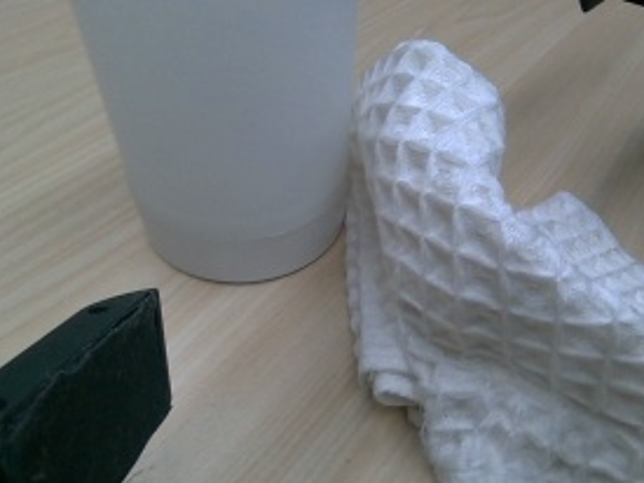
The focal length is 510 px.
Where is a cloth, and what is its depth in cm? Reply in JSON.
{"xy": [514, 317], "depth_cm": 11.0}
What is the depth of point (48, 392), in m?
0.061
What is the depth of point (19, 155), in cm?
23.1
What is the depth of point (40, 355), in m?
0.067
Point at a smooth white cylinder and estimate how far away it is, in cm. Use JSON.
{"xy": [223, 73], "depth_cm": 13.4}
